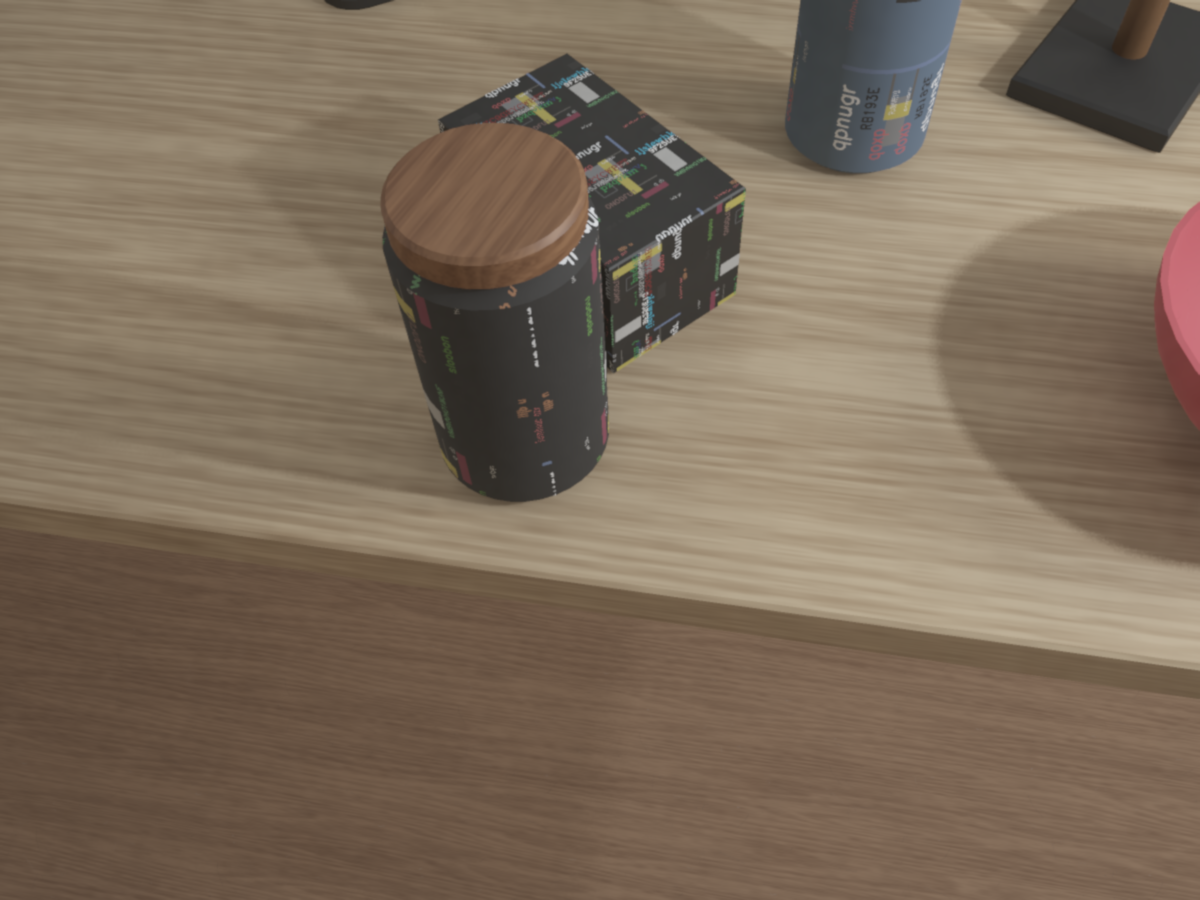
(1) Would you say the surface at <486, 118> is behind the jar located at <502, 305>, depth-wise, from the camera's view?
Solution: yes
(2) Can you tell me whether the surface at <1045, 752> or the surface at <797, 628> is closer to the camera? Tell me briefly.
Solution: The surface at <797, 628>, by the look of it.
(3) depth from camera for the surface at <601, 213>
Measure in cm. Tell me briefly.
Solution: 47 cm from the camera.
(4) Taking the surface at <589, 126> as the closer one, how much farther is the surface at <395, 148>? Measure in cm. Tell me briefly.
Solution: Around 11 cm, I think.
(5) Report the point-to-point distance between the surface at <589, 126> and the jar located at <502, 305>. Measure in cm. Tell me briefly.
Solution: 18 cm or so.
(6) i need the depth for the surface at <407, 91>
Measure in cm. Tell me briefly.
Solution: The surface at <407, 91> sits about 63 cm away.
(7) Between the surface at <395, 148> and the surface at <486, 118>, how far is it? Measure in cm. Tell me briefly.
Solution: Just about 12 cm.
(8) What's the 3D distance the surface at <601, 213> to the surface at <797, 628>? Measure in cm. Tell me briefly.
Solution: Looks like 20 cm.
